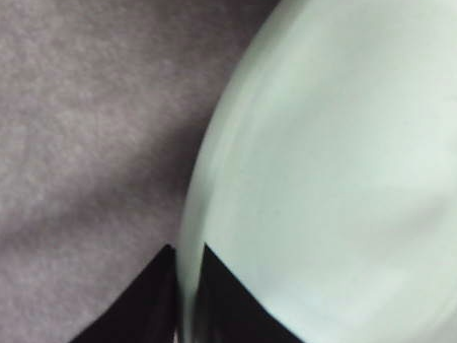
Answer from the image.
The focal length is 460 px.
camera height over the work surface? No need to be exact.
approx. 14 cm
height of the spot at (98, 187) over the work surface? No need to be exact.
approx. 0 cm
